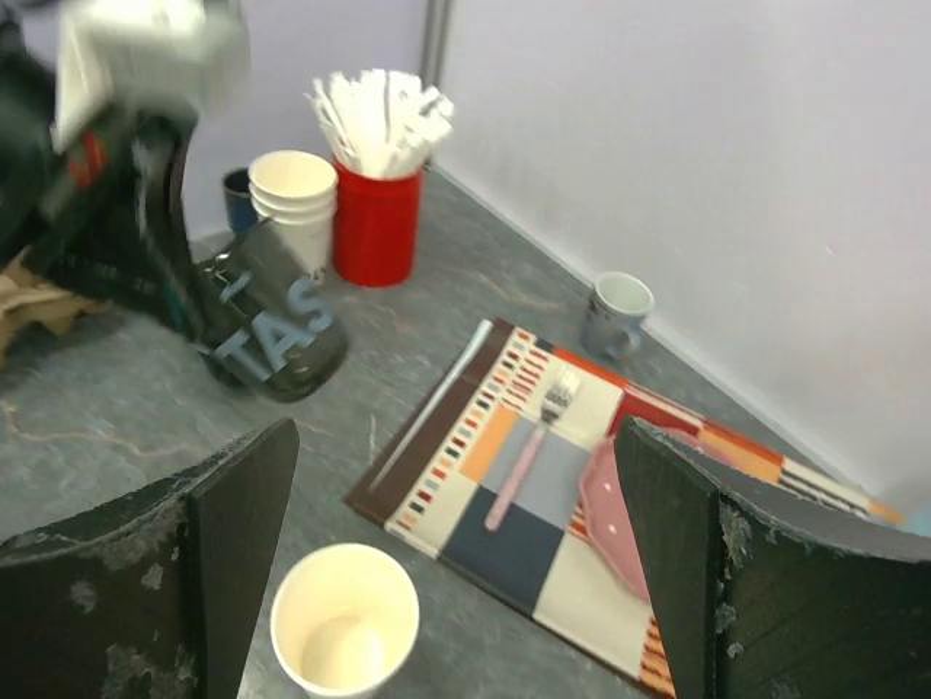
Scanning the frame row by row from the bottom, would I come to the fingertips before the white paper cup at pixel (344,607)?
No.
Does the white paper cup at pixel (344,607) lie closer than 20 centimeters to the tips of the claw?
no
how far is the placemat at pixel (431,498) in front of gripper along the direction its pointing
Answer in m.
0.157 meters ahead.
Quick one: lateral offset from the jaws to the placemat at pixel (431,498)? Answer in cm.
It comes to 2.6 centimeters left.
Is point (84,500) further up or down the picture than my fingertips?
In the picture, point (84,500) appears further down.
